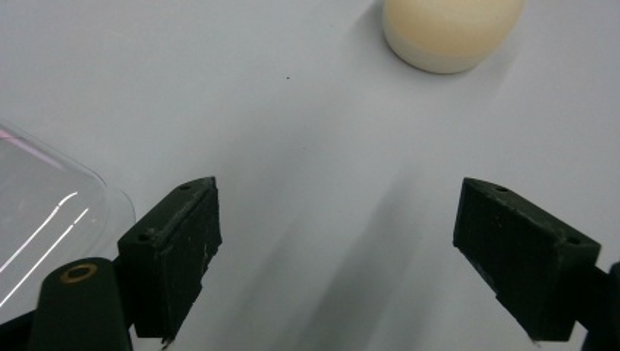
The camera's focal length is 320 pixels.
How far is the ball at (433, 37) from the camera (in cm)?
15.2
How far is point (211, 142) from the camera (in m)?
0.158
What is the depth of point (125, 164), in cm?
15.3
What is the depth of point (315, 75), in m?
0.174
